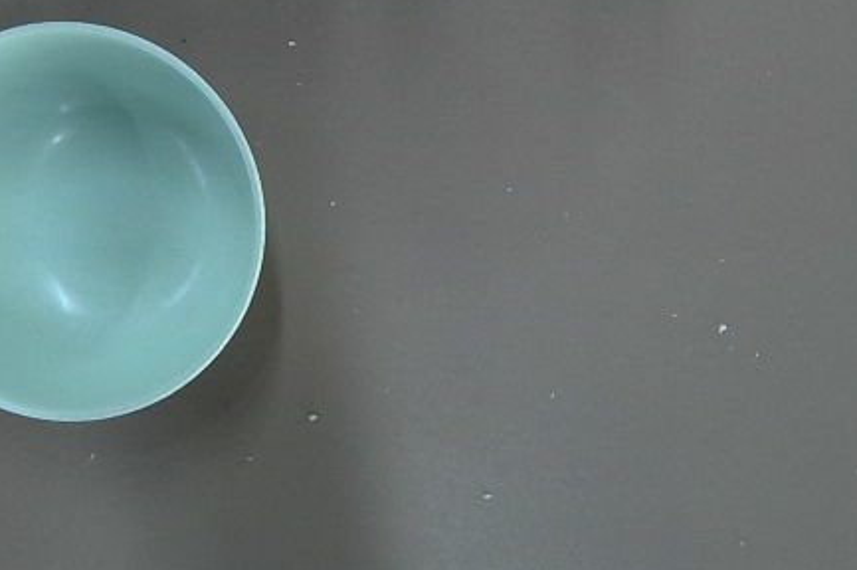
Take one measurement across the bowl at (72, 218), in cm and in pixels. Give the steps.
True span ≈ 13.5 cm
Edge pixels: (67, 22), (67, 420)
Span in pixels = 420 - 22 = 398 px
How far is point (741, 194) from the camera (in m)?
0.358
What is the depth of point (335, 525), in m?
0.373
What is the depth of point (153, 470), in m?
0.374
